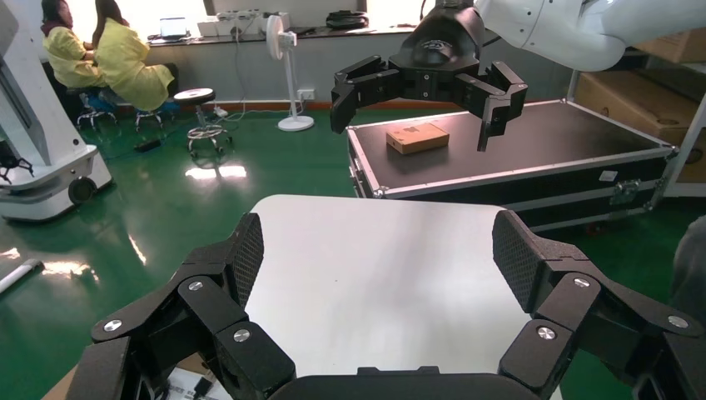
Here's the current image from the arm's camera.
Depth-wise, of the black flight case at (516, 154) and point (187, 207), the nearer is the black flight case at (516, 154).
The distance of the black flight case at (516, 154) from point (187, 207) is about 1.93 meters.
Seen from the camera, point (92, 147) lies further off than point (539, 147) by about 0.76 meters.
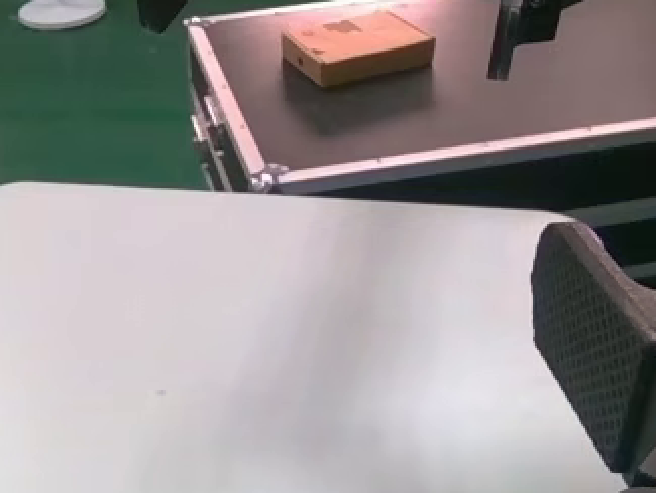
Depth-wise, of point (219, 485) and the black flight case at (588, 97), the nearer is point (219, 485).
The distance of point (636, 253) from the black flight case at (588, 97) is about 0.30 meters.
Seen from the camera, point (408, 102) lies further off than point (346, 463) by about 0.99 meters.
